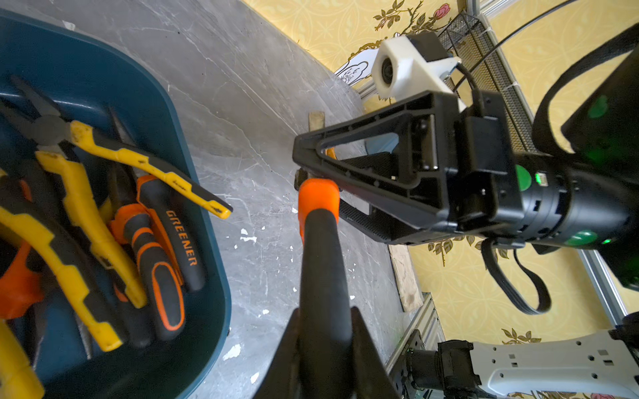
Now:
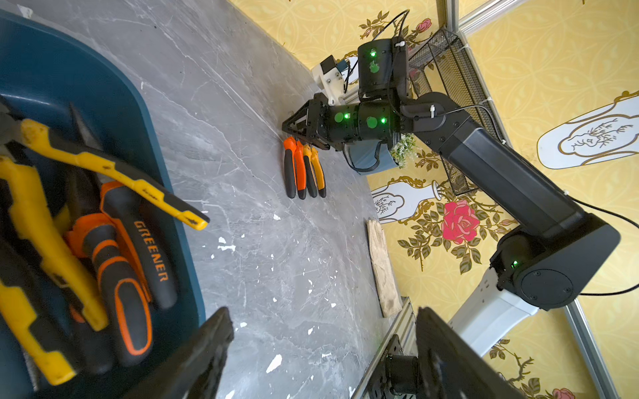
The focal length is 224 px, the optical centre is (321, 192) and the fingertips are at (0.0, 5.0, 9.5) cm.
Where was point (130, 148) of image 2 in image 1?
[160, 147]
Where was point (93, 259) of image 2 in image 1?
[132, 244]
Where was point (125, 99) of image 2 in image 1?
[155, 100]
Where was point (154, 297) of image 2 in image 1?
[185, 280]
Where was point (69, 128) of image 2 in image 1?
[109, 129]
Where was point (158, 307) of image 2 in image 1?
[189, 289]
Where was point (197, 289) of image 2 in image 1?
[223, 275]
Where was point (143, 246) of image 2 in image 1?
[174, 233]
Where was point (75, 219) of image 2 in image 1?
[116, 209]
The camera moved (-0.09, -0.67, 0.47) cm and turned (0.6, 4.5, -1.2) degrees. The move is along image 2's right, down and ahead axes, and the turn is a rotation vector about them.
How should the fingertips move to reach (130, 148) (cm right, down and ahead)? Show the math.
Match in image 1: (160, 147)
Lens distortion: small
Without the rotation = (160, 147) rotated by (-0.6, -4.5, 1.2) degrees = (133, 143)
Disparity in y = 143 - 148 = -5 px, too small to triangulate
Estimated depth ~ 18.4 cm
Right of the camera ~ -15.8 cm
Down from the camera ~ -3.4 cm
Offset = (right, down, depth) - fingertips = (-15.8, -3.4, 18.4) - (0.0, 5.0, 9.5) = (-15.8, -8.4, 8.9) cm
Between the fingers? no
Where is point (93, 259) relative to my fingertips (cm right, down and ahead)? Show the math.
Match in image 1: (132, 244)
Lens distortion: small
Without the rotation = (132, 244) rotated by (-0.6, -4.5, 1.2) degrees = (98, 246)
Disparity in y = 246 - 259 = -13 px
Pixels from centre = 246 - 192 = 54 px
Depth = (focal length * move down - pixels from centre * move ahead) / disparity = (224 * (-0.67) - 54 * 0.47) / (-13) = (-150.08 - 25.38) / (-13) = -175.46 / (-13) = 13.5 cm
Right of the camera ~ -13.8 cm
Down from the camera ~ 3.8 cm
Offset = (right, down, depth) - fingertips = (-13.8, 3.8, 13.5) - (0.0, 5.0, 9.5) = (-13.8, -1.2, 4.0) cm
Between the fingers? no
